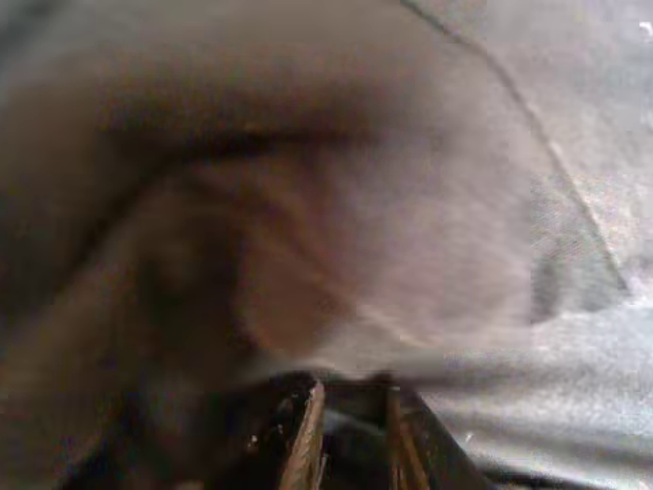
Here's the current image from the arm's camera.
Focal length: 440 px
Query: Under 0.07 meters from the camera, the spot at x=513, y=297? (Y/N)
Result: N
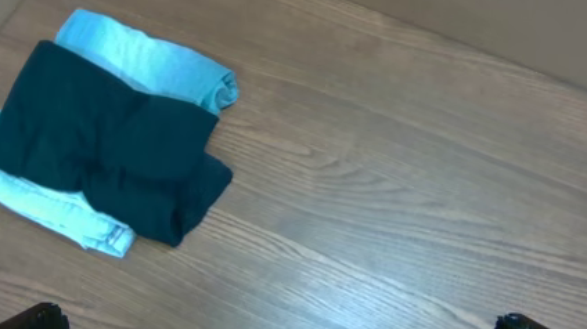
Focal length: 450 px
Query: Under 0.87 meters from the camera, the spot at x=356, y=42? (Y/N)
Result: Y
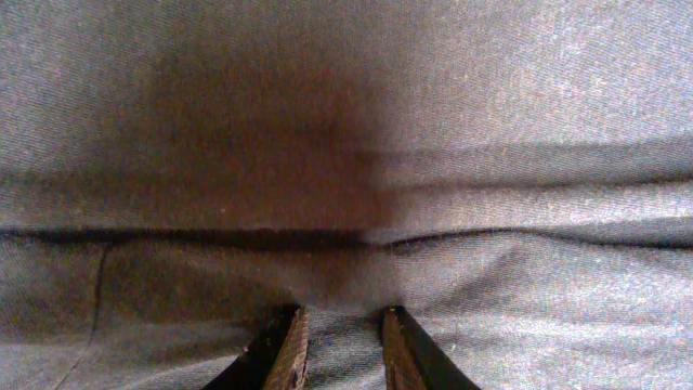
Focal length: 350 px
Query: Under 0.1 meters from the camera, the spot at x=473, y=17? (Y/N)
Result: Y
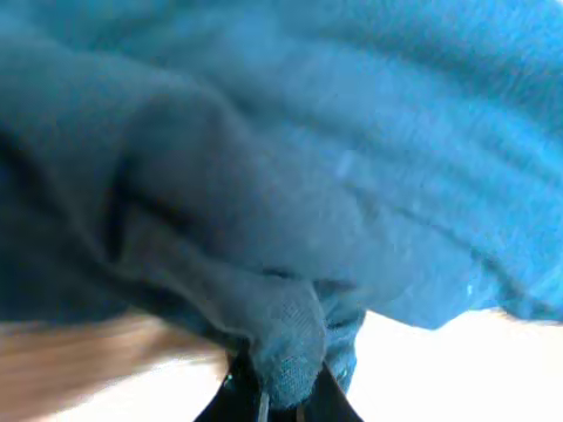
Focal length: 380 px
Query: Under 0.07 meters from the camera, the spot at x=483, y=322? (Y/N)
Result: N
